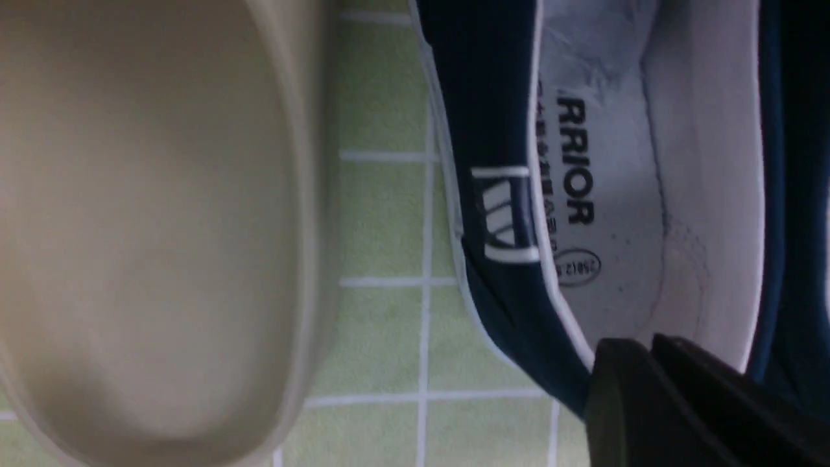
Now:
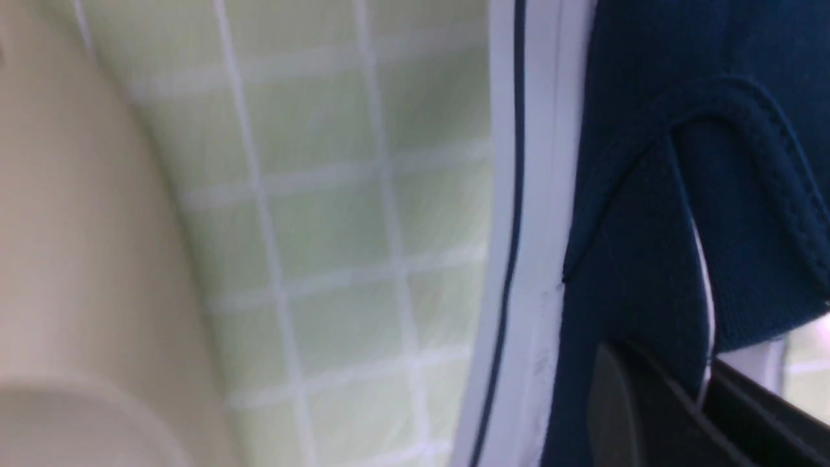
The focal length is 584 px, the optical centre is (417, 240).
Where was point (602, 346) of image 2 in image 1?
on the gripper
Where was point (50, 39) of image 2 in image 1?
out of view
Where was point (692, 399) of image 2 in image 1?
on the gripper
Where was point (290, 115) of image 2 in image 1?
out of view
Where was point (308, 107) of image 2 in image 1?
out of view
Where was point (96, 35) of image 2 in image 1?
out of view
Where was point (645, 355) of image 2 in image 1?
on the gripper
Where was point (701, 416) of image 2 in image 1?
on the gripper
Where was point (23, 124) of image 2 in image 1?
out of view
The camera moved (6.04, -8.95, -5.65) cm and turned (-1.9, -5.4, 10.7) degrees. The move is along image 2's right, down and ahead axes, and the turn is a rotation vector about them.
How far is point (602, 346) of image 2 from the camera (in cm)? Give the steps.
Same point in image 1: it moves with the camera, so can't triangulate
Depth ~ 11.5 cm
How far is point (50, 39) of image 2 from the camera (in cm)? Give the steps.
Same point in image 1: out of view, so can't triangulate
Depth ~ 19.1 cm
